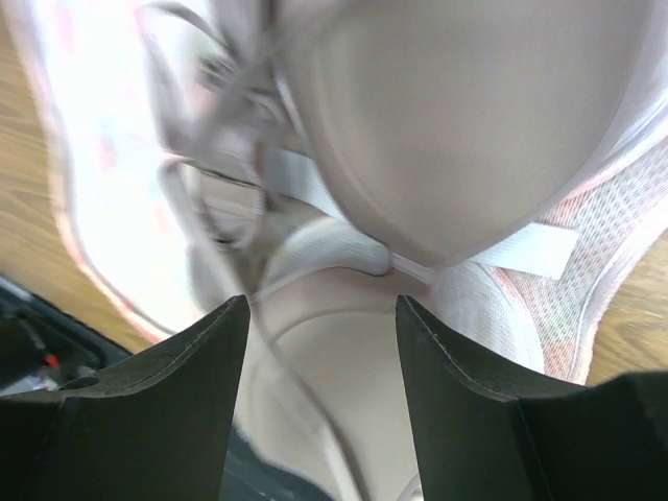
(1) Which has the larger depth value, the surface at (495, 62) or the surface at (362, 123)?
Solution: The surface at (362, 123).
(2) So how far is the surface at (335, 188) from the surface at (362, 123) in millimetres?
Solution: 29 mm.
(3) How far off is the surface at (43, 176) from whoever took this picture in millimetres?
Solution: 319 mm.
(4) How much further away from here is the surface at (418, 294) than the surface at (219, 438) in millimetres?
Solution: 63 mm.
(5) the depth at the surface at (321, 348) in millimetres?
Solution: 193 mm.
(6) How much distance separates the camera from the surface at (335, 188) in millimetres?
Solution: 169 mm.
